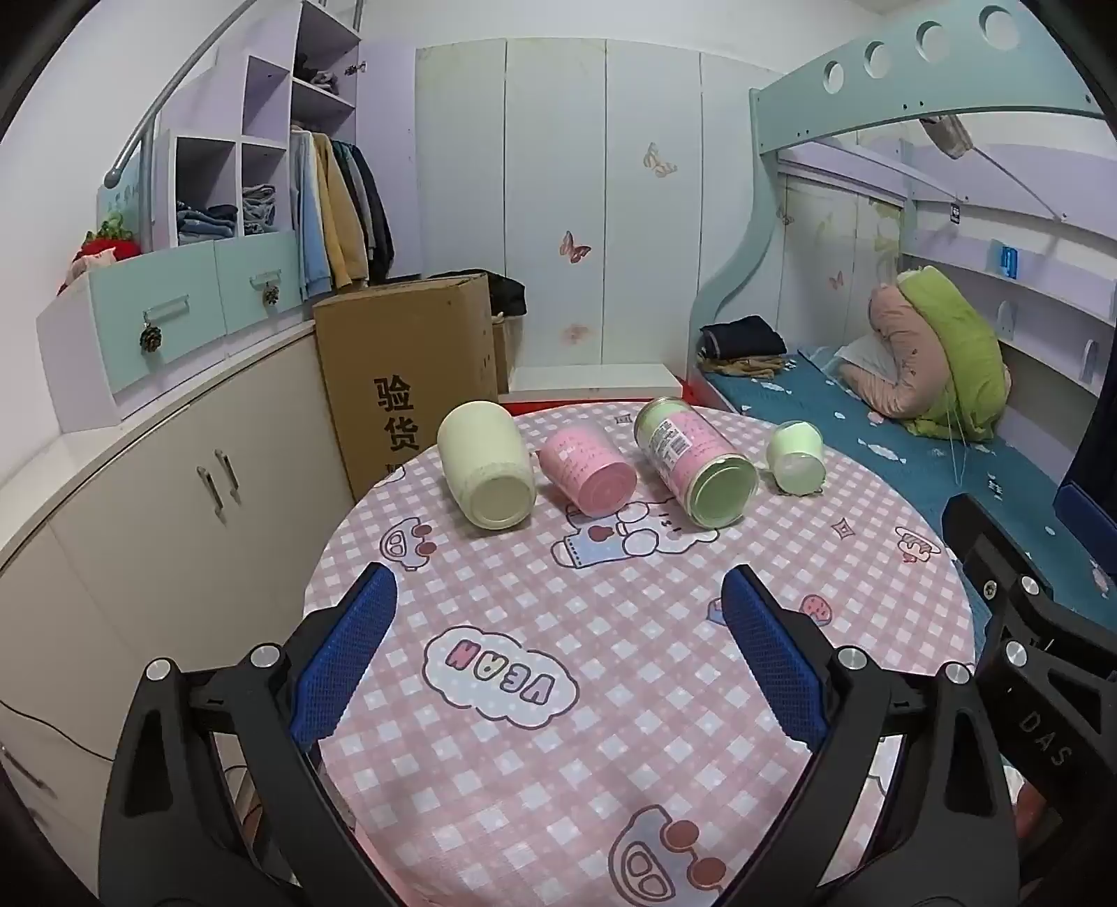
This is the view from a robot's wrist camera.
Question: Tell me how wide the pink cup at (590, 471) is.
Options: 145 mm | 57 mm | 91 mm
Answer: 57 mm

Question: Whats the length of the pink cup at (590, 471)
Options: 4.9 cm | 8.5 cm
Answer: 8.5 cm

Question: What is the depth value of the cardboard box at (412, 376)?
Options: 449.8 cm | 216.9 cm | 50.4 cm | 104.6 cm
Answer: 104.6 cm

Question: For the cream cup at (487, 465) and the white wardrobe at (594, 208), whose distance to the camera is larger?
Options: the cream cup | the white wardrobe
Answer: the white wardrobe

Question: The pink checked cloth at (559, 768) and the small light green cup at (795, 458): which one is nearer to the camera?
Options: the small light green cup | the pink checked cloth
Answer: the pink checked cloth

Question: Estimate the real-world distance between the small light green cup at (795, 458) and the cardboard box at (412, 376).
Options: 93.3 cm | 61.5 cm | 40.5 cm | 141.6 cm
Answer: 93.3 cm

